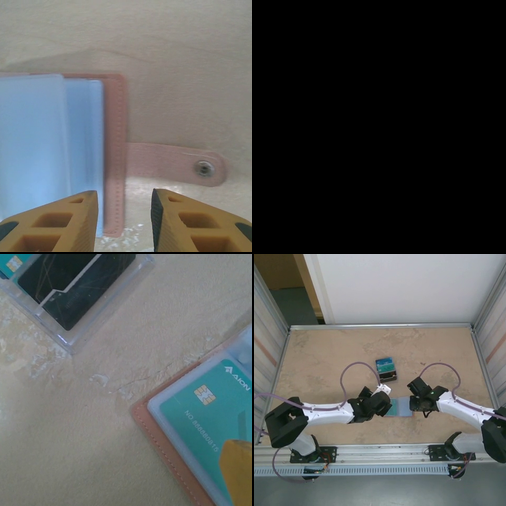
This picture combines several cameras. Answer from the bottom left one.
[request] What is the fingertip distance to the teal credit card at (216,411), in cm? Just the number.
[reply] 8.3
